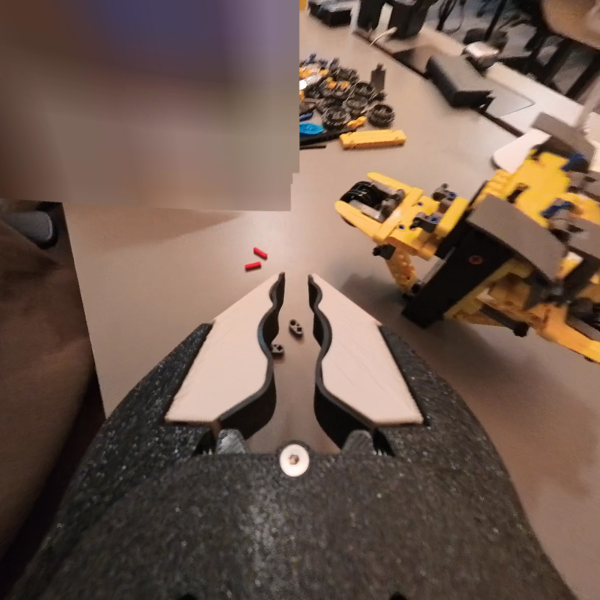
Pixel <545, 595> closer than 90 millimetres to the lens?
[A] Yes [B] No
A
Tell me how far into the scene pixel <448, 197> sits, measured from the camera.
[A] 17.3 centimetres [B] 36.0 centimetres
A
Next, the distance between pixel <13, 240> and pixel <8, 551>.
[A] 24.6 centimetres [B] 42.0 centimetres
A
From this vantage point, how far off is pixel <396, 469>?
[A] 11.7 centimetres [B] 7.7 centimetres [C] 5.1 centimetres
C
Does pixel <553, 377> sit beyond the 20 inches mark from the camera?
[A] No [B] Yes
A
